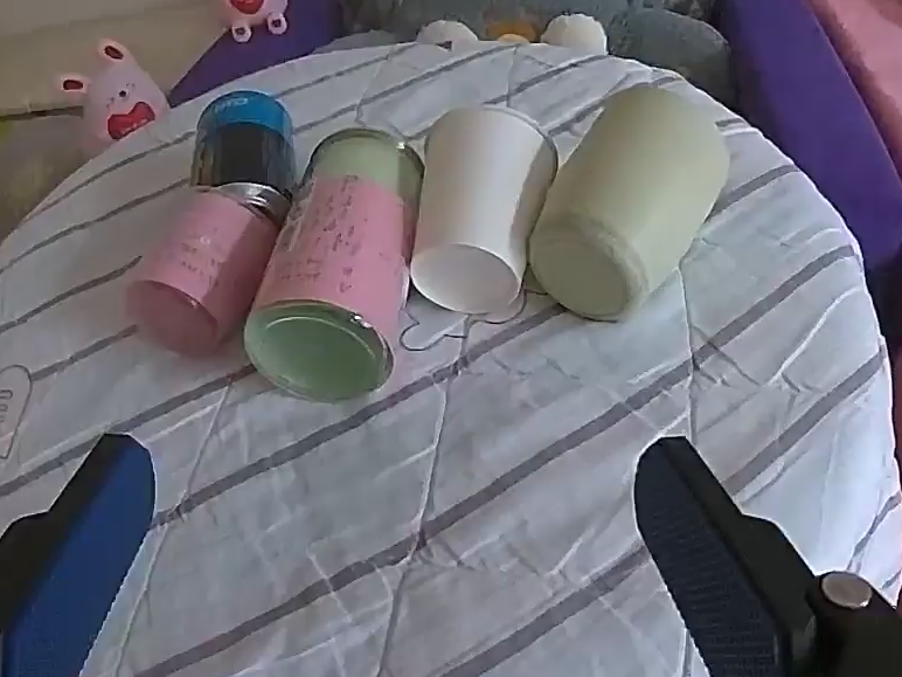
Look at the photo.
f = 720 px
Vertical direction only, in the image: which way is the white paper cup seen at (493, 160) from the pink cup seen at (194, 287), up or down?
A) down
B) up
B

Is the white paper cup seen at (493, 160) over 40 mm wide?
A) No
B) Yes
B

Which horizontal direction must the pale green cup seen at (642, 181) itself travel to be centred in the picture?
A) right
B) left
B

Imagine someone sliding the pale green cup seen at (642, 181) over to the pink cup seen at (194, 287). Right or left, in the image?
A) right
B) left
B

